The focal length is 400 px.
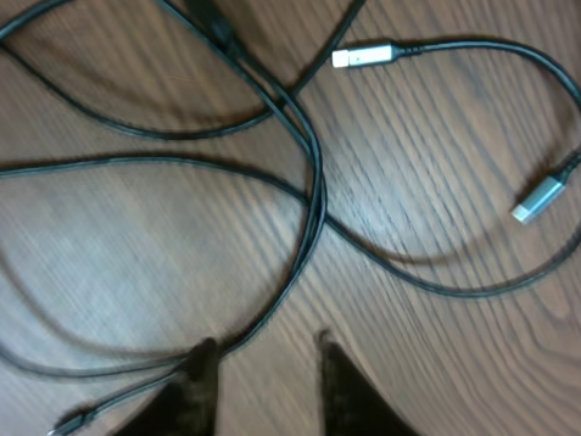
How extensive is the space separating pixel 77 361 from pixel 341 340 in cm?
16.6

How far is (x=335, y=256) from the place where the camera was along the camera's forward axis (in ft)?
0.75

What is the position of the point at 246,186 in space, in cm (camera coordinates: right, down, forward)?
(-2.4, -1.7, 21.5)

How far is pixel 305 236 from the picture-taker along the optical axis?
0.22 metres

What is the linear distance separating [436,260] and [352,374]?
0.17m

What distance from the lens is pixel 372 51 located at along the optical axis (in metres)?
0.20

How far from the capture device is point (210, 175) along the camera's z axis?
213 mm

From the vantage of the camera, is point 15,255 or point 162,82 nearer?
point 162,82

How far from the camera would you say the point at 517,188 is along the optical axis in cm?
22.3

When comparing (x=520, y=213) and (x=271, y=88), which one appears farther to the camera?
(x=520, y=213)

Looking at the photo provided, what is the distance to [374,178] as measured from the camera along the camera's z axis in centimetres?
21.8

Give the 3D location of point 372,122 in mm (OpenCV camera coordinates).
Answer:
(42, -50, 209)

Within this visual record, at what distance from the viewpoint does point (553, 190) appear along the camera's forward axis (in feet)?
0.70

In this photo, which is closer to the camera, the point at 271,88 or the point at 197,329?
the point at 271,88

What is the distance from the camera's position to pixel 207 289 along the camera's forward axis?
0.23m

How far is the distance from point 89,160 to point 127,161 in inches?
0.84

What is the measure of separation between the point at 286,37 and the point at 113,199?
0.410 ft

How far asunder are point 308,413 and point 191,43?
0.23 metres

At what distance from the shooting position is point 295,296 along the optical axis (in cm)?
23.6

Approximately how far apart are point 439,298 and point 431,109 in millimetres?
112

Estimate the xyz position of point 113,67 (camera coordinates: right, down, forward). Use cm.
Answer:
(-8.9, -7.5, 19.4)
